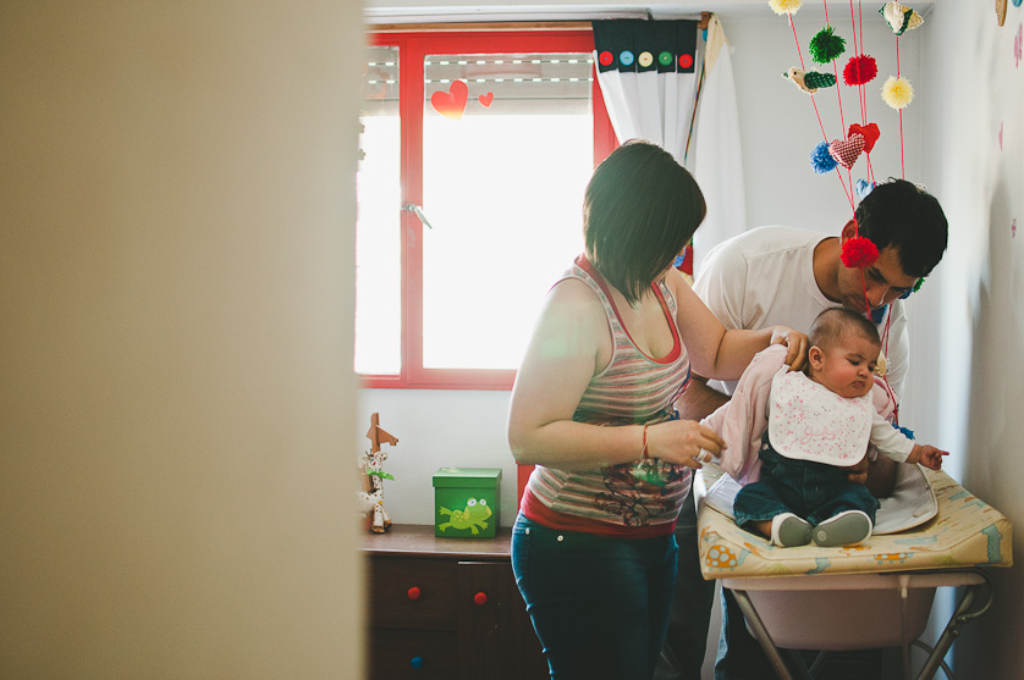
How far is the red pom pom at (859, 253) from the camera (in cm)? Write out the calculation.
Edge pixels: (840, 256), (879, 256)
Real size ≈ 7.9 cm
Apparent size = 879 − 840 = 39 px
Focal length ≈ 740 px
Distance from the camera = focal length × real size / apparent size = 740 × 7.9 / 39 = 149.9 cm
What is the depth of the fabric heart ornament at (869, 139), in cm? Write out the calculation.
Edge pixels: (848, 134), (880, 134)
Real size ≈ 7.5 cm
Apparent size = 880 − 848 = 32 px
Distance from the camera = focal length × real size / apparent size = 740 × 7.5 / 32 = 173.4 cm
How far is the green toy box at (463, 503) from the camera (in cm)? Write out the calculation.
Edge pixels: (467, 468), (467, 537)
Real size ≈ 24.7 cm
Apparent size = 537 − 468 = 69 px
Distance from the camera = focal length × real size / apparent size = 740 × 24.7 / 69 = 264.9 cm
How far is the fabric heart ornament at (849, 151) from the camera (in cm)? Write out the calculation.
Edge pixels: (828, 147), (864, 147)
Real size ≈ 8.3 cm
Apparent size = 864 − 828 = 36 px
Distance from the camera = focal length × real size / apparent size = 740 × 8.3 / 36 = 170.6 cm
